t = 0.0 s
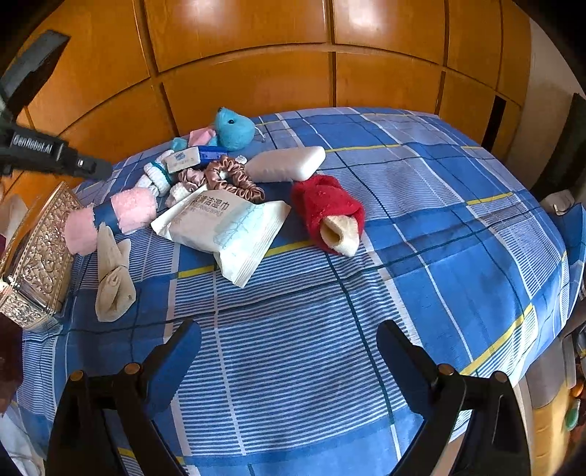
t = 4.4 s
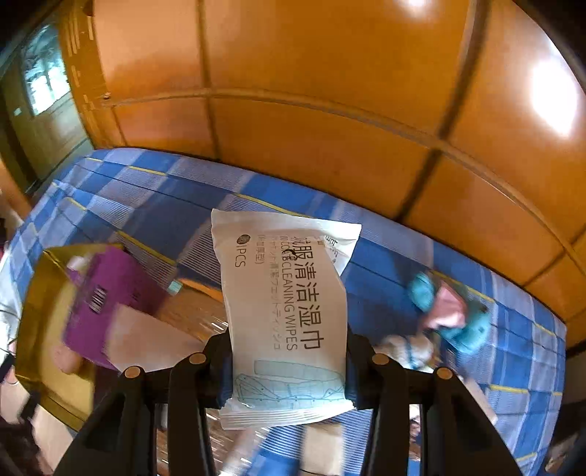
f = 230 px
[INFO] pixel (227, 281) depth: 101 mm
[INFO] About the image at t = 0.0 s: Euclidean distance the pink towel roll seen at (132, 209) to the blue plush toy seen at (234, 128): 182 mm
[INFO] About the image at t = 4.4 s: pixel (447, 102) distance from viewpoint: 182 mm
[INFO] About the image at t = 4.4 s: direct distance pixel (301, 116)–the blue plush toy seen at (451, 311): 354 mm
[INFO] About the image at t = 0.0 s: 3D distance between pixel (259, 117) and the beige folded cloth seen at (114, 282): 428 mm
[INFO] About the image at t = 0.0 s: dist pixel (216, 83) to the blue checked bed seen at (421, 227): 475 mm
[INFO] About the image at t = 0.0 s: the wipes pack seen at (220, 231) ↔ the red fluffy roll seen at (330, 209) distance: 87 mm
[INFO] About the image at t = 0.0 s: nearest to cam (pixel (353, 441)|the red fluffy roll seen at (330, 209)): Pixel (353, 441)
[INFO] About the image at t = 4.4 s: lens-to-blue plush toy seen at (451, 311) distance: 237 mm
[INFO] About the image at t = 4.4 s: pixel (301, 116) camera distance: 297 mm
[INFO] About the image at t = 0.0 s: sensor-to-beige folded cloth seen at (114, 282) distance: 151 mm
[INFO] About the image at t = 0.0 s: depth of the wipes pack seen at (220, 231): 170 mm
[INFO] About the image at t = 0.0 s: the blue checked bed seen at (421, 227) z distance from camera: 199 mm
